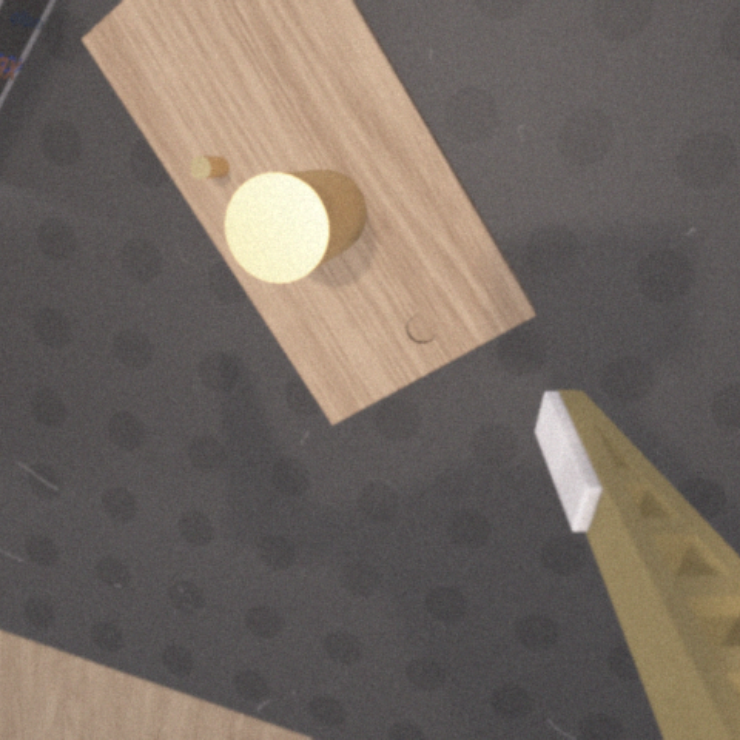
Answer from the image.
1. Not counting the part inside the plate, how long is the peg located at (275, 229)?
4.6 centimeters.
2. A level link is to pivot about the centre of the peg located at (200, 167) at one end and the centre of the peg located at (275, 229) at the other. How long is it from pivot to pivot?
3.4 centimeters.
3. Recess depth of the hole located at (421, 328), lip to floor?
0.3 centimeters.
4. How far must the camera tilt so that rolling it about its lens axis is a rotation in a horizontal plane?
20 deg.
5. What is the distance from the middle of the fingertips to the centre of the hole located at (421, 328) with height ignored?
1.9 centimeters.
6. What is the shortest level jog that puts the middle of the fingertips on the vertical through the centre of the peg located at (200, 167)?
5.8 centimeters.
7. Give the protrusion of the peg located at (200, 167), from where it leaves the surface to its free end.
1.4 centimeters.
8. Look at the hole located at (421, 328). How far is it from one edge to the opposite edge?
0.9 centimeters.
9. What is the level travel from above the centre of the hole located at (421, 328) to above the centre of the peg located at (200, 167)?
7.5 centimeters.
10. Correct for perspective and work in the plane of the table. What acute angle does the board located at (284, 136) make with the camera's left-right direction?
58 deg.
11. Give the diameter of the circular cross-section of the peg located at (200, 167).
0.6 centimeters.
